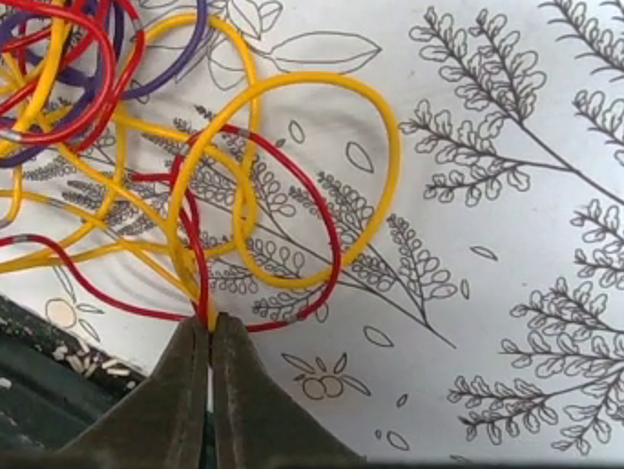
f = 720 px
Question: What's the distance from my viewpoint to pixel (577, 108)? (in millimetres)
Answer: 129 millimetres

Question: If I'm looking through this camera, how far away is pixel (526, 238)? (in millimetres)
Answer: 136 millimetres

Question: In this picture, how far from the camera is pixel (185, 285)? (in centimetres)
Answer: 14.9 centimetres

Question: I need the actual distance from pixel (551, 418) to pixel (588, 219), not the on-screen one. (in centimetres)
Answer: 4.0 centimetres

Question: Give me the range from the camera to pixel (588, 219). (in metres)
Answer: 0.133 metres

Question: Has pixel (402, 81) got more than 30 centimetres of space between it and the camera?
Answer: no

